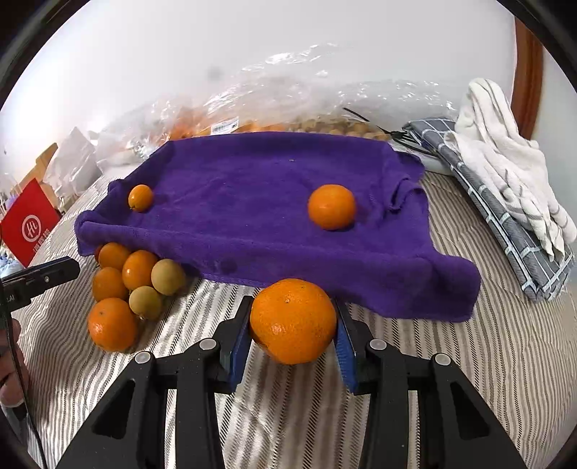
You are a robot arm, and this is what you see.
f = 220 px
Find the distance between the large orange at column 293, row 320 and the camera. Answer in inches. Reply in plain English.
The large orange at column 293, row 320 lies at roughly 3.5 inches from the camera.

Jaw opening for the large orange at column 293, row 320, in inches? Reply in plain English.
The width across the large orange at column 293, row 320 works out to 1.5 inches.

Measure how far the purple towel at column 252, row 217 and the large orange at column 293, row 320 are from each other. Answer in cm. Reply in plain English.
The distance of the purple towel at column 252, row 217 from the large orange at column 293, row 320 is about 13.0 centimeters.

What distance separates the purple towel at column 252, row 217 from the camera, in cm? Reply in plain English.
The estimated depth of the purple towel at column 252, row 217 from the camera is 20.0 centimeters.

